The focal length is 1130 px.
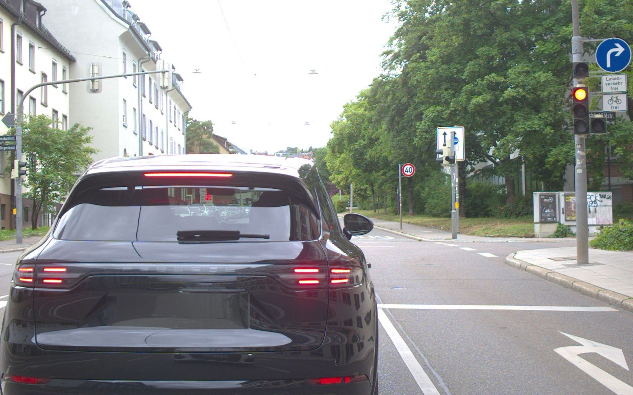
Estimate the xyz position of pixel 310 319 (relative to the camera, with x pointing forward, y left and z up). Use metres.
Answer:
(5.34, 0.02, -0.59)

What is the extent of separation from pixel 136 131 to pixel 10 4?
64.7ft

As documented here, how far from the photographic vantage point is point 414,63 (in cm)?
5319

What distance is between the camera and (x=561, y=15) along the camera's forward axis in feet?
144

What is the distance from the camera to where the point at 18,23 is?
5390cm

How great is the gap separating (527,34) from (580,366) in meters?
33.0

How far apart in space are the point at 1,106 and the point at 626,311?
136 ft

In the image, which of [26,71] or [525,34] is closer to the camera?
[525,34]

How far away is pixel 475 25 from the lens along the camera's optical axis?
43.6 meters

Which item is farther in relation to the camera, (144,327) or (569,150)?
(569,150)

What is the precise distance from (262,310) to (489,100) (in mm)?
35809

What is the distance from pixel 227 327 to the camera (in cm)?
535

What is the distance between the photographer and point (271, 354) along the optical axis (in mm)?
5346

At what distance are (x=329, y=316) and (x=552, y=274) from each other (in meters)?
13.8

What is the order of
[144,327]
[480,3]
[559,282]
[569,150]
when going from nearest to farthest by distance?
1. [144,327]
2. [559,282]
3. [569,150]
4. [480,3]

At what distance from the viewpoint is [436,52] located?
178ft

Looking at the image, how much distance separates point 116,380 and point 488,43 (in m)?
41.5

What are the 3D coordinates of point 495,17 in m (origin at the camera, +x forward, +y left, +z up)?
(42.40, -6.80, 6.58)

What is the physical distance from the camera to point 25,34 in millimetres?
55282

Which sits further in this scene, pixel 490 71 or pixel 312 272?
pixel 490 71

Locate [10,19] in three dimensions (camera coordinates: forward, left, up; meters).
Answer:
(52.86, 14.22, 8.11)

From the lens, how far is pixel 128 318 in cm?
497

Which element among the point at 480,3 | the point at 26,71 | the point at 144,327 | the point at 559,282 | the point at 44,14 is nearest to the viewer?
the point at 144,327
